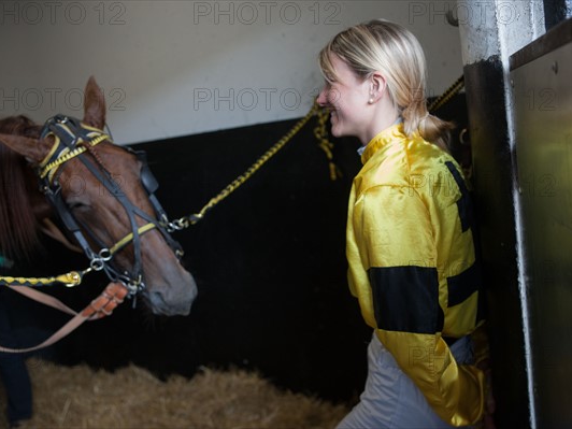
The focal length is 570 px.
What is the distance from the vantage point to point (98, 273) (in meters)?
3.30

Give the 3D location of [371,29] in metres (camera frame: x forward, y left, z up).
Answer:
(1.35, -0.20, 0.44)

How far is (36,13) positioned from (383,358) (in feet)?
9.94

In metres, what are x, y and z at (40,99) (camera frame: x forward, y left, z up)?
(3.45, 1.47, 0.69)

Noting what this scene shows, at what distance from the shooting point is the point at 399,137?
53.5 inches

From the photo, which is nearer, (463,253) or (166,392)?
(463,253)

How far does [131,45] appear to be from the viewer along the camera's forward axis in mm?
3124

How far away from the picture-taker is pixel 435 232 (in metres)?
1.27

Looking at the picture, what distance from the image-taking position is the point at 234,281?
9.70ft

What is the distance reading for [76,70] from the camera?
11.0 feet

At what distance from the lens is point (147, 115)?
3.10m

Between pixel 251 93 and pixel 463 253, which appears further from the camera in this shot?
pixel 251 93

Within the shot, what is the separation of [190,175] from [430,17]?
4.67ft

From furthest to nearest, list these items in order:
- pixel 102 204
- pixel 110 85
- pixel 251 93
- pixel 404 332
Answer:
pixel 110 85, pixel 251 93, pixel 102 204, pixel 404 332

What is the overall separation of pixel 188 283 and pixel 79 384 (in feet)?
5.56

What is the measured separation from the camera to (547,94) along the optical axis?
1003 millimetres

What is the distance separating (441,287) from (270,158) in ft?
5.00

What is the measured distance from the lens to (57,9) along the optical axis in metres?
3.35

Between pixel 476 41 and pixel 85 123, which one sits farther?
pixel 85 123

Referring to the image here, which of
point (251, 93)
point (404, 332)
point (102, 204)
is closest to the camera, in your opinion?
point (404, 332)

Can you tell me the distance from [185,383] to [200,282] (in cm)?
62

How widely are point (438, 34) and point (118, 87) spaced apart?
1.83 m

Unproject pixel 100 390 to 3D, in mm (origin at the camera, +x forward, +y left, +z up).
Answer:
(3297, 1067, -1015)
